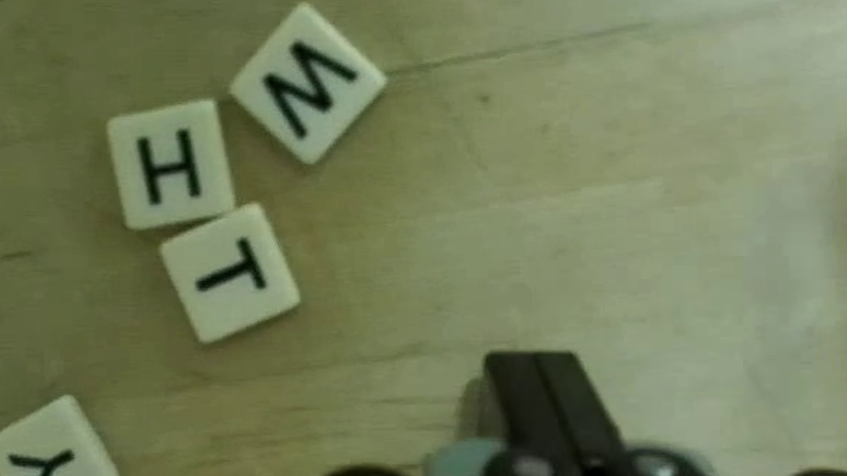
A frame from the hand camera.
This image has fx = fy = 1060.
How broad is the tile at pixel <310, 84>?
0.7 in.
